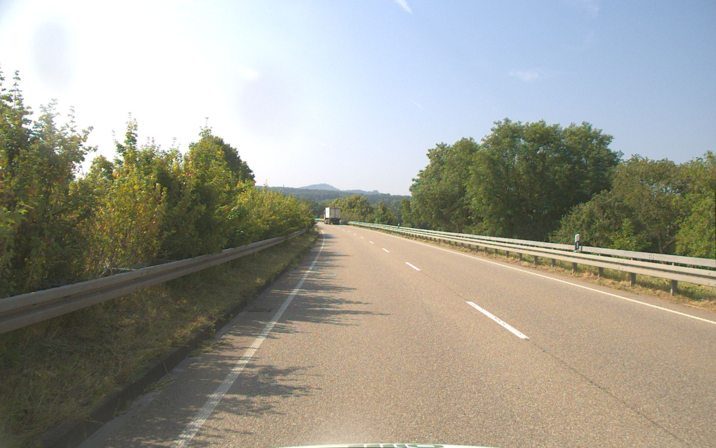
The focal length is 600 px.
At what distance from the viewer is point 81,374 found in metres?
5.06

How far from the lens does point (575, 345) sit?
311 inches

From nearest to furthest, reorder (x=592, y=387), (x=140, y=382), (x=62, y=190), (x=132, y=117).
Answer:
(x=140, y=382) < (x=592, y=387) < (x=62, y=190) < (x=132, y=117)

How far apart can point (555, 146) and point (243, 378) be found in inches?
2807

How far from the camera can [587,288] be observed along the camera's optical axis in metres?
15.1

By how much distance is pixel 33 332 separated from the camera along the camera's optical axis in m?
5.71

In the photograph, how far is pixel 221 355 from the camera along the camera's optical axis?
7014 millimetres

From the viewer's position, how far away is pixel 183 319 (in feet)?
26.3

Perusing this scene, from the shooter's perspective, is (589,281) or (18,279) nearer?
(18,279)

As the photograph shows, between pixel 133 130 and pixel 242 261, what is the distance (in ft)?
19.6

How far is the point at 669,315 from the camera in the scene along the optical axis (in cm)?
1063

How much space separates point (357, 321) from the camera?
957cm

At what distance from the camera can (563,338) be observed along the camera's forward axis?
8.39 m

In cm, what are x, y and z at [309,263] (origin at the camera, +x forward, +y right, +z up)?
(2270, -204, -156)

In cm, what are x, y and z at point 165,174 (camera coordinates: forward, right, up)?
(1038, -342, 75)

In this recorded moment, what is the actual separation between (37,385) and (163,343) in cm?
187

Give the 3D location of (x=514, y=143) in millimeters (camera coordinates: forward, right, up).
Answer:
(79125, 19786, 9609)

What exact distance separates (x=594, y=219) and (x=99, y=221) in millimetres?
51336

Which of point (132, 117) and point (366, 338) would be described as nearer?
point (366, 338)

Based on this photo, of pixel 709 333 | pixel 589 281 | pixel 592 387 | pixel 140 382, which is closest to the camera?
pixel 140 382

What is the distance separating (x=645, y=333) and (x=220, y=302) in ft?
21.6

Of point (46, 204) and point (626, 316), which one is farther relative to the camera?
point (626, 316)

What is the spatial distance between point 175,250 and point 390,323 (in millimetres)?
3993
